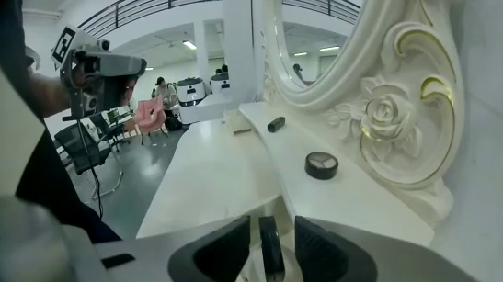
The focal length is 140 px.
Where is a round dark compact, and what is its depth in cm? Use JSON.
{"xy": [321, 163], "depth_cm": 19.4}
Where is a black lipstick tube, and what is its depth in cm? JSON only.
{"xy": [277, 124], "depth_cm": 34.1}
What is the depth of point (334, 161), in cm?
19.8
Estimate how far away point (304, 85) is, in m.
0.364
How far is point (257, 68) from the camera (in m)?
1.053
